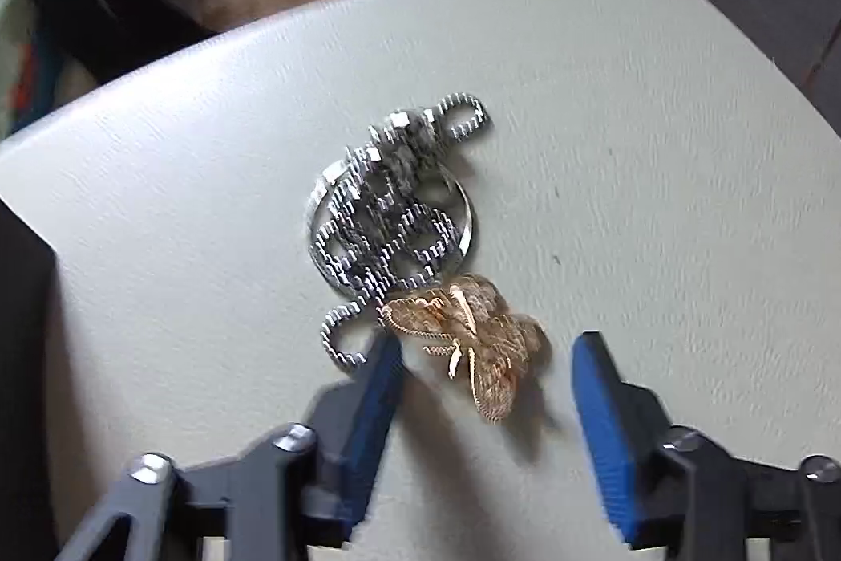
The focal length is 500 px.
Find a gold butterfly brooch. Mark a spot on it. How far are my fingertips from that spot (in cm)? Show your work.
Where the fingertips would meet: pixel (483, 345), depth ≈ 13.1 cm
Gold butterfly brooch: pixel (471, 342), depth ≈ 12.2 cm
Forward = object depth - fingertip depth = 12.2 - 13.1 = -0.9 cm
Right of the fingertips ≈ -0.3 cm
Down from the fingertips ≈ -0.3 cm
Distance = √(forward² + right² + down²) = √((-0.9)² + (-0.3)² + (-0.3)²) = 1.0 cm
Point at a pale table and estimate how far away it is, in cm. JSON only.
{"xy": [681, 140], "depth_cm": 16.4}
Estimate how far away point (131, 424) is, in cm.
10.6
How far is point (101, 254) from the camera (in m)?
0.131
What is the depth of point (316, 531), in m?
0.064
